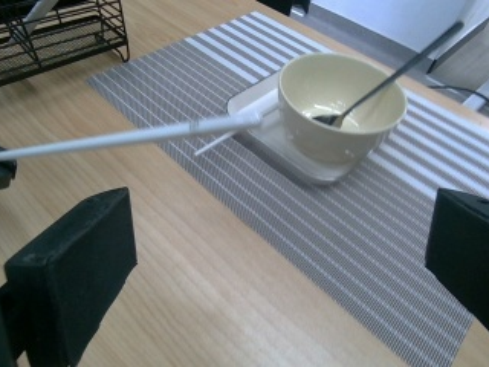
Query: how wide would u say the bowl is
[cm] A rough figure will do.
Result: around 11cm
Query: distance camera the bowl
[cm] A rough figure will do.
Result: around 35cm
